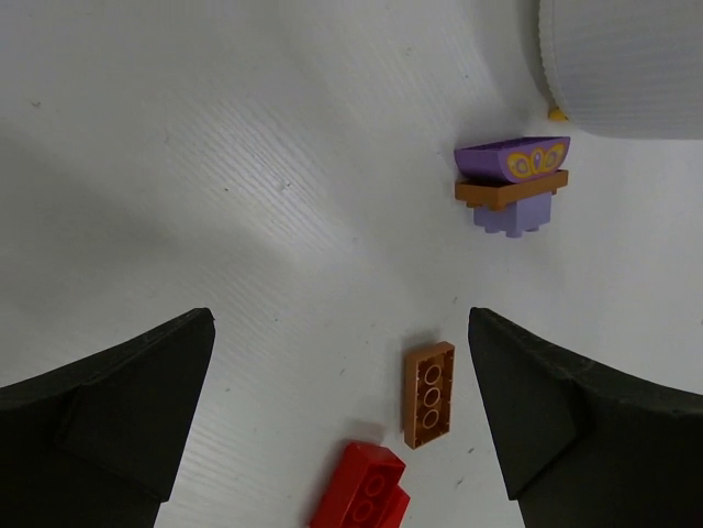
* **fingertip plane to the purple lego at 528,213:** 9.7 centimetres.
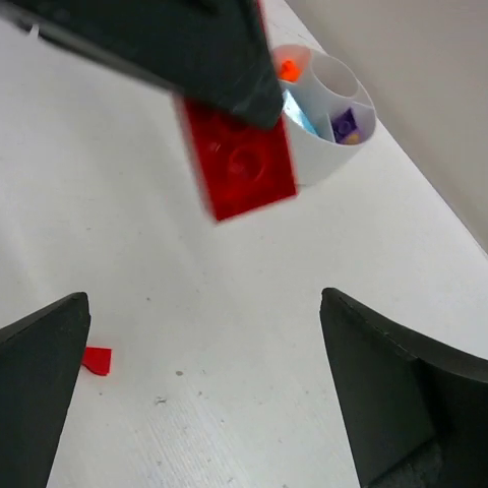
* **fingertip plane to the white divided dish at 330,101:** 29.4 centimetres.
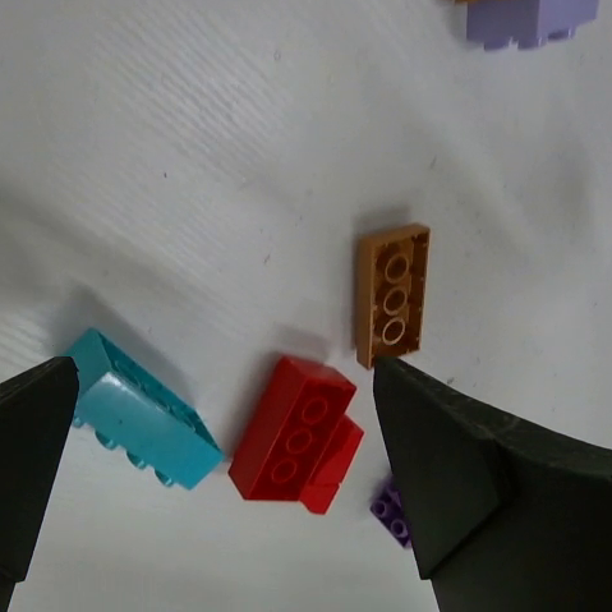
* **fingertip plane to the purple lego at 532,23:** 11.0 centimetres.
